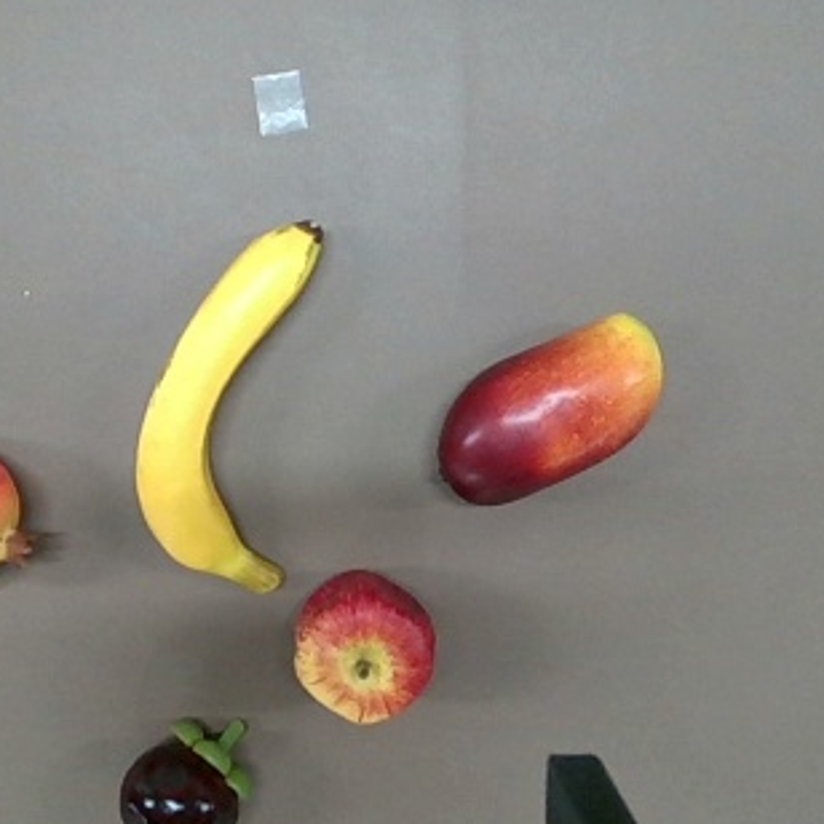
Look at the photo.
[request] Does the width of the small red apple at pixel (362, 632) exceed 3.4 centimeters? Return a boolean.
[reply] True
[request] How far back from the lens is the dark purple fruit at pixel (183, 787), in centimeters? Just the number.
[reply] 51.4
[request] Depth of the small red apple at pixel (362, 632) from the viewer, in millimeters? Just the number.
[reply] 485
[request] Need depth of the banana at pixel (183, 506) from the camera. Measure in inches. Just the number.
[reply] 20.1
